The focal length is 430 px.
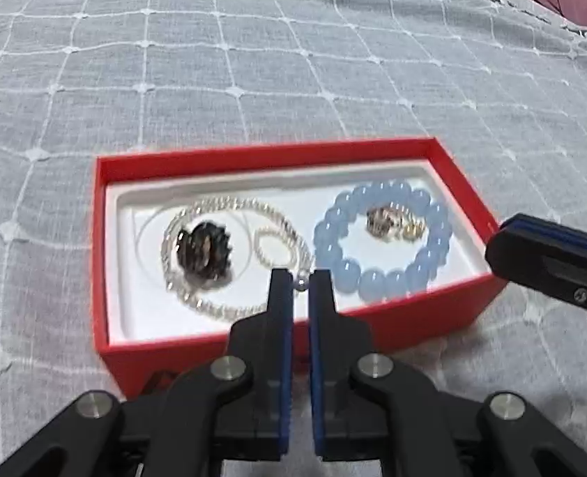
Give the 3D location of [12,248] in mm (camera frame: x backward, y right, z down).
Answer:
(-190, -146, 10)

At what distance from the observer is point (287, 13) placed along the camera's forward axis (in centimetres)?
41.0

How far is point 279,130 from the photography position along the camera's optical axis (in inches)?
11.37

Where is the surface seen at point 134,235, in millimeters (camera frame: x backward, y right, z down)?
(-178, -69, 0)

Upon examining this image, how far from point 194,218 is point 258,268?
1.47 inches

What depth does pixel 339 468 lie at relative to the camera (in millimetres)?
166

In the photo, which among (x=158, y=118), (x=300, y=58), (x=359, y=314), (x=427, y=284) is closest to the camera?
(x=359, y=314)

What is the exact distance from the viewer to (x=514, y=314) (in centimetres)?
22.4

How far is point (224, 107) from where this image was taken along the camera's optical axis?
0.962 ft

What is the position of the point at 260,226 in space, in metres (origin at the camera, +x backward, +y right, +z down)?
(-0.194, -0.015, -0.005)

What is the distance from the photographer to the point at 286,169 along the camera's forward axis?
0.685 ft

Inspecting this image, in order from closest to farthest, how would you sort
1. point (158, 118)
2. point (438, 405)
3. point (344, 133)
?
point (438, 405) < point (158, 118) < point (344, 133)

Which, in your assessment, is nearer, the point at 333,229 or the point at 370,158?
the point at 333,229

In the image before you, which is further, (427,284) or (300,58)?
(300,58)

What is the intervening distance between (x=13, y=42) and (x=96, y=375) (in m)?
0.324

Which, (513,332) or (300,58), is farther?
(300,58)

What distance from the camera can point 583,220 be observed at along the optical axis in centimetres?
28.7

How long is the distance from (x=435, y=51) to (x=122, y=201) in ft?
1.248

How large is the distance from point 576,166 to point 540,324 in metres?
0.197

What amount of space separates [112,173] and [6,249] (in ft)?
0.258

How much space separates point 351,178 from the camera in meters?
0.216

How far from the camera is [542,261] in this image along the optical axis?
0.123 meters

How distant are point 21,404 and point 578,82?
2.169 ft
